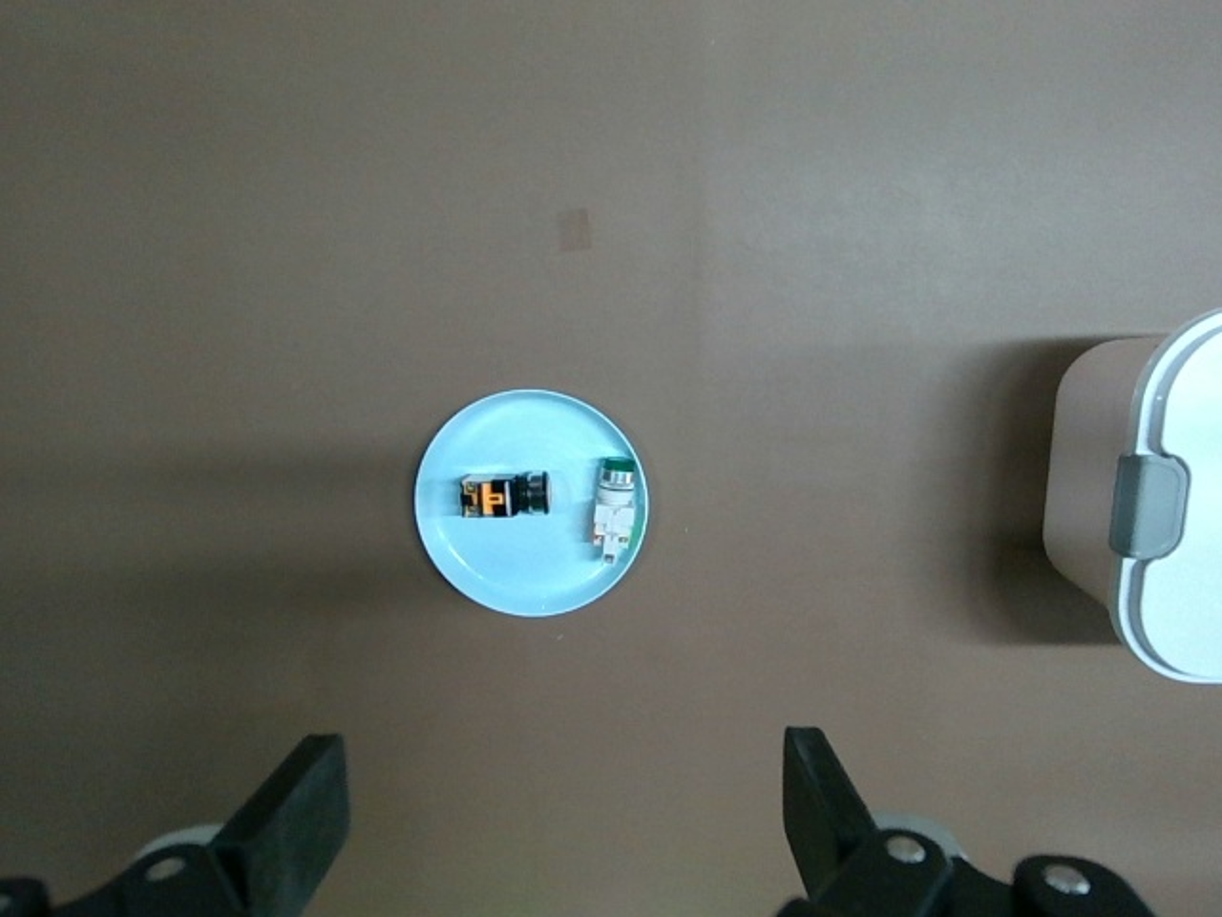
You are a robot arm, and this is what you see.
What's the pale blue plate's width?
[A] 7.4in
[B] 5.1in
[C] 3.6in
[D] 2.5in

[A]

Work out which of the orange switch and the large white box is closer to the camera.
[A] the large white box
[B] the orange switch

[A]

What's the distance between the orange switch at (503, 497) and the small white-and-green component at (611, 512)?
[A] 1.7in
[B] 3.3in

[B]

